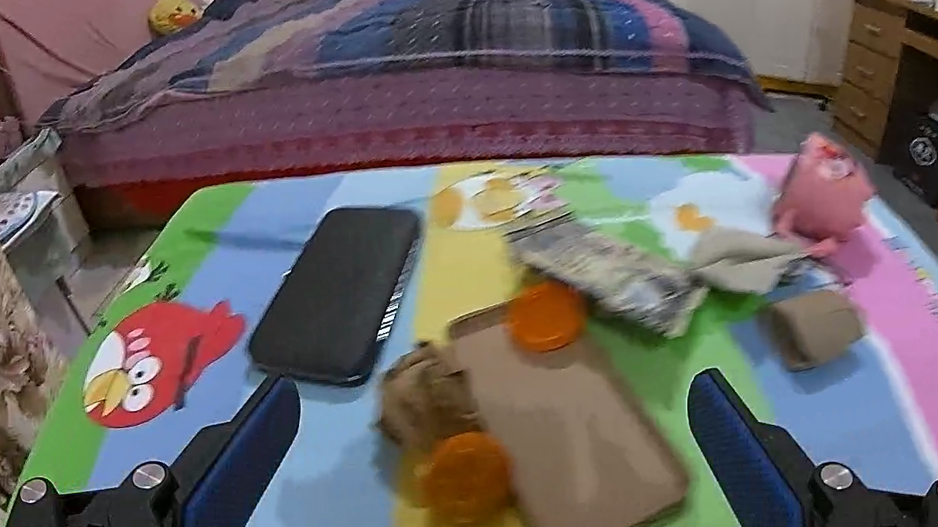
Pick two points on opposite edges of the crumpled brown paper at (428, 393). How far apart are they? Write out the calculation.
Real size ~ 4.4 cm
Endpoints: (378, 413), (467, 379)
Apparent size = sqrt((467 - 378)**2 + (413 - 379)**2) = 95 px
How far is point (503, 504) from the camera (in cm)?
18.4
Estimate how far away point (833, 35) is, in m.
2.017
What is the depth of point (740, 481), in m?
0.077
